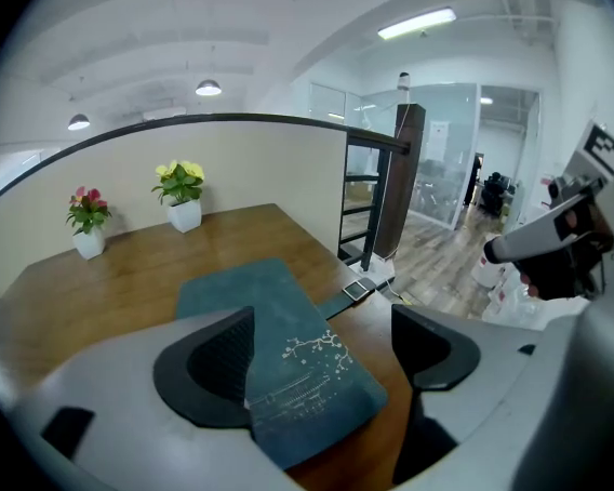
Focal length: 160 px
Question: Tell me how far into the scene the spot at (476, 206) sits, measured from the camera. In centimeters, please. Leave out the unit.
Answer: 232.0

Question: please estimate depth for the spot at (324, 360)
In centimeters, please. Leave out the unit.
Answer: 12.1

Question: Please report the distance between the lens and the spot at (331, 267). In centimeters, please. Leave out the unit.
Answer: 24.1

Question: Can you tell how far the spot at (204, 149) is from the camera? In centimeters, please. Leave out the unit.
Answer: 35.2

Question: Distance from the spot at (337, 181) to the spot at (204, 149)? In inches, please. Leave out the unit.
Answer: 17.9

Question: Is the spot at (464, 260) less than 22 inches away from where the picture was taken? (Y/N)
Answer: N

